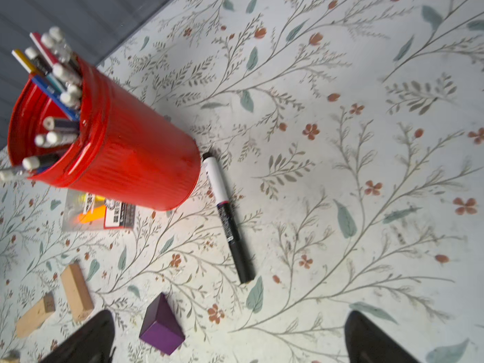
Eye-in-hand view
**Question:** After exchanging the two side halves of this picture, would the left half contain the purple block at [162, 334]?
A) no B) yes
**Answer:** A

**Question:** Suppose the robot spins its wrist half a turn around the camera's viewing axis. Would the tan block at [77, 294] then appear right or left of the purple block at [162, 334]?
A) right B) left
**Answer:** A

